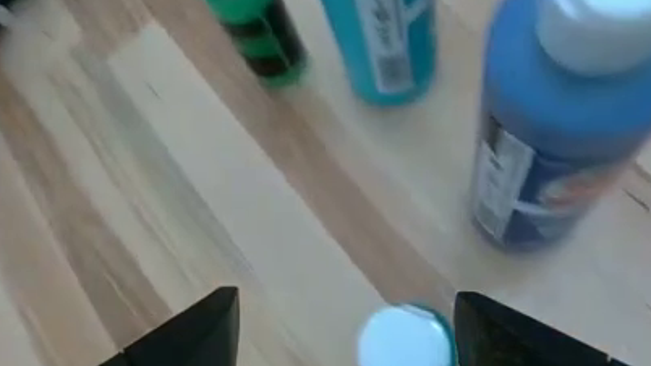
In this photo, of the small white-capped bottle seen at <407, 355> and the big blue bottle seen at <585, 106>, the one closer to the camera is the big blue bottle.
